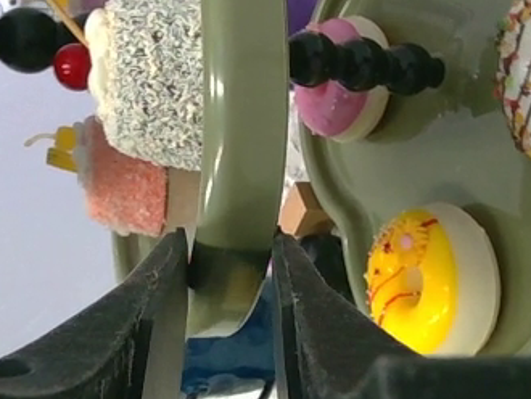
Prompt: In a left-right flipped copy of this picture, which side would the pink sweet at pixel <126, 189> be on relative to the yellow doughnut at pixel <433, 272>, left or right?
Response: Right

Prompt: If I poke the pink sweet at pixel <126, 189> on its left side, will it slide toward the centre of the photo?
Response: Yes

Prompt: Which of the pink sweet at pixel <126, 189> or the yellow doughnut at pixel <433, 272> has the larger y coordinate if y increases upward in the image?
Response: The pink sweet

